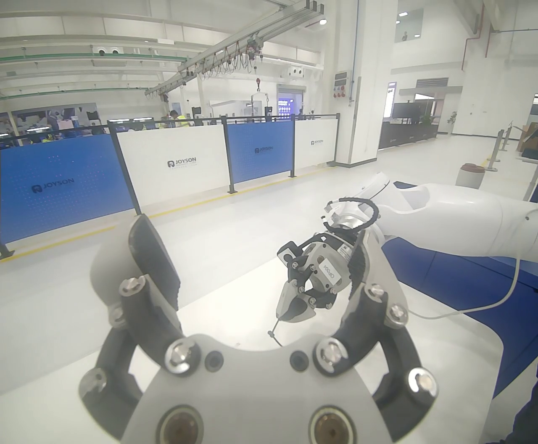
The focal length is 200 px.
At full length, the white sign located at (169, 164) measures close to 1.39 metres.
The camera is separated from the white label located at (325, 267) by 0.28 metres.
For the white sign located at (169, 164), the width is 0.94 metres.
